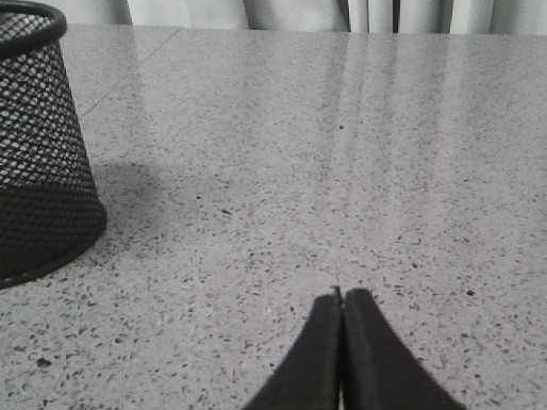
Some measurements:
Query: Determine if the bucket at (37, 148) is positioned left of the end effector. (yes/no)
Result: Yes.
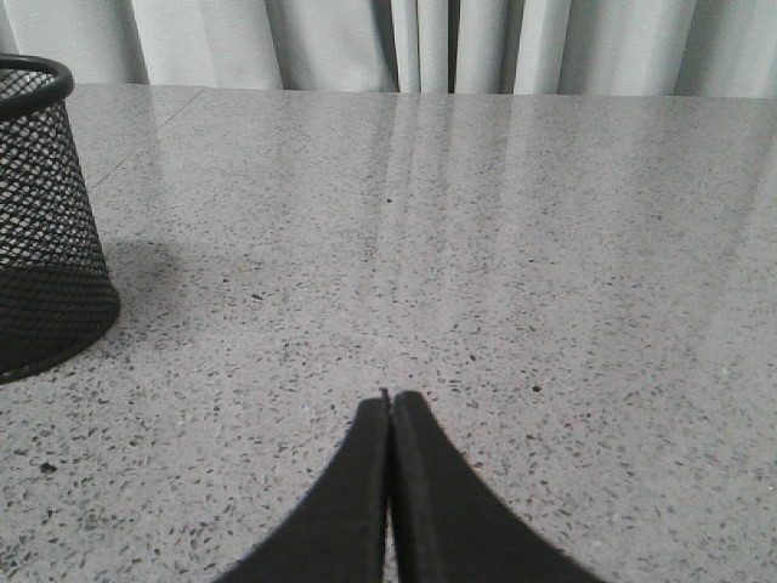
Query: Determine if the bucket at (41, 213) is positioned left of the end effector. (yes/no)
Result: Yes.
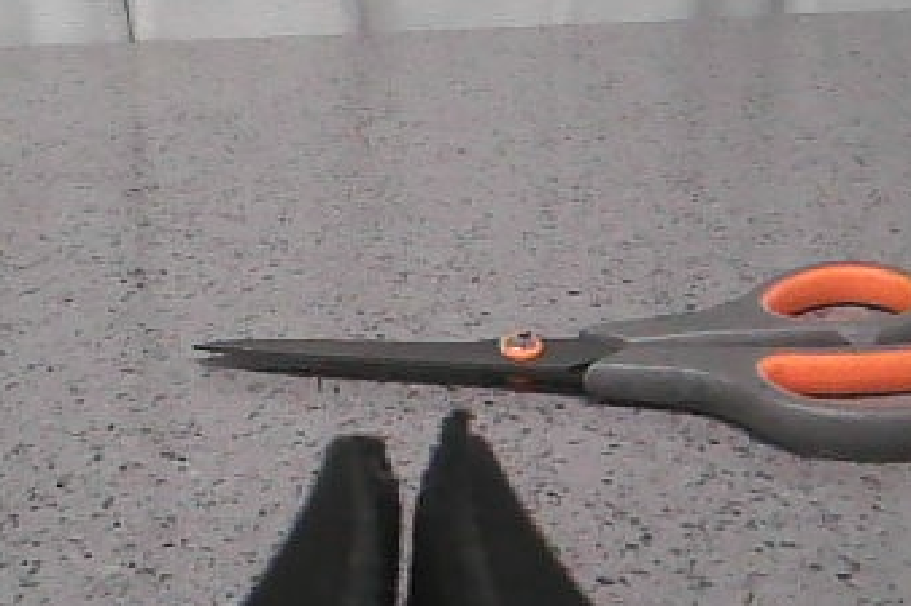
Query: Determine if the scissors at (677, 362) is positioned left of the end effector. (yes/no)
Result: No.
